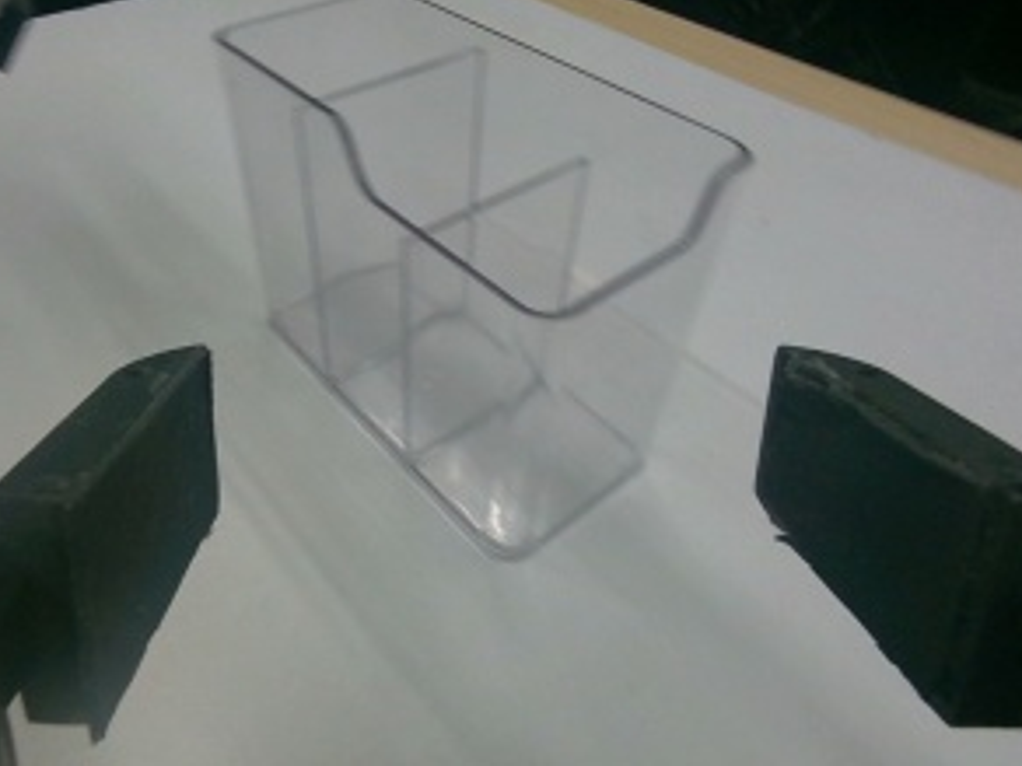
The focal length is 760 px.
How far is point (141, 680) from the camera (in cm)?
18.1
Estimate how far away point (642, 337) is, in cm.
17.1
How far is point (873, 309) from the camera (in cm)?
27.8
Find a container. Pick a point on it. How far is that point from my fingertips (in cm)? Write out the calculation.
Where the fingertips would meet: at (478, 389), depth ≈ 11.2 cm
Container: at (484, 197), depth ≈ 23.9 cm
Ahead = object depth - fingertip depth = 23.9 - 11.2 = 12.7 cm
Right of the fingertips ≈ 1.2 cm
Down from the fingertips ≈ -5.3 cm
Straight-line distance = √(ahead² + right² + down²) = √(12.7² + 1.2² + (-5.3)²) = 13.8 cm
